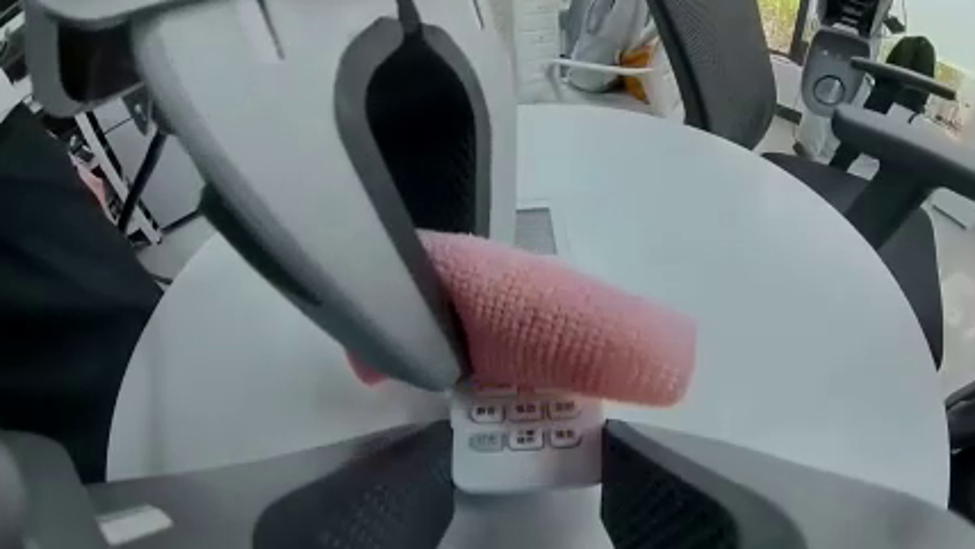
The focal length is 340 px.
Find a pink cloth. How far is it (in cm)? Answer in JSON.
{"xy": [547, 326], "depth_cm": 9.3}
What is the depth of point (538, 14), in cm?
229.5
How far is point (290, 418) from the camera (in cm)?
12.6
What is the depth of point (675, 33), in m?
0.40
